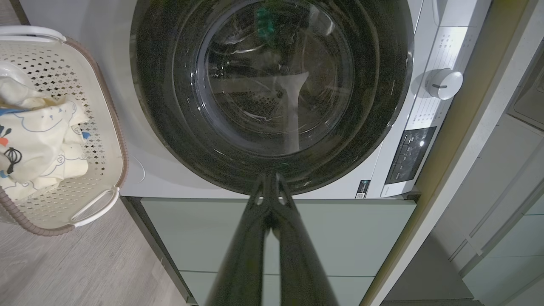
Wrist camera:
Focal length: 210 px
<question>Next: depth of the basket seen at x=122, y=161 minus depth of the control knob seen at x=442, y=83.
A: 6.2 centimeters
B: 9.1 centimeters</question>
<answer>B</answer>
<question>Under 110 centimeters from the camera, point x=125, y=141?
A: Yes
B: No</question>
<answer>A</answer>
<question>Who is nearer to the camera, point x=321, y=195 or point x=424, y=44?
A: point x=321, y=195
B: point x=424, y=44</question>
<answer>B</answer>
<question>What distance separates the door seen at x=169, y=127 from the basket seen at x=122, y=161?
A: 46.6 centimeters
B: 25.4 centimeters
C: 7.6 centimeters
D: 13.9 centimeters</question>
<answer>D</answer>
<question>How far is point x=353, y=76 away from point x=275, y=81?
A: 33.6 centimeters
B: 51.1 centimeters
C: 22.1 centimeters
D: 14.6 centimeters</question>
<answer>D</answer>
<question>what is distance of point x=353, y=76 to the camera
A: 83.4 centimeters
B: 38.5 centimeters
C: 56.7 centimeters</question>
<answer>B</answer>
<question>Estimate depth: the door seen at x=169, y=127.
A: 89.6 centimeters
B: 41.4 centimeters</question>
<answer>B</answer>
